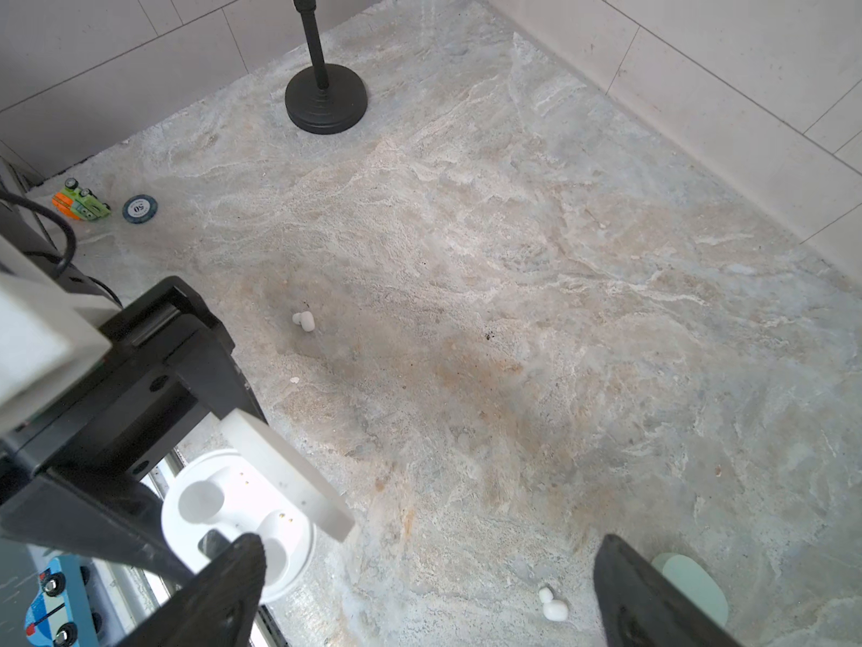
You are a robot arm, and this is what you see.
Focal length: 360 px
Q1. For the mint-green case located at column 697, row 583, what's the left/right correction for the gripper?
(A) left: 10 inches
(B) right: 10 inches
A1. B

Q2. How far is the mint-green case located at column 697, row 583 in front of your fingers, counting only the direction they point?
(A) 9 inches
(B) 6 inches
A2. B

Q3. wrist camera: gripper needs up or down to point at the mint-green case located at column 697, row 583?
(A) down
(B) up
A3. A

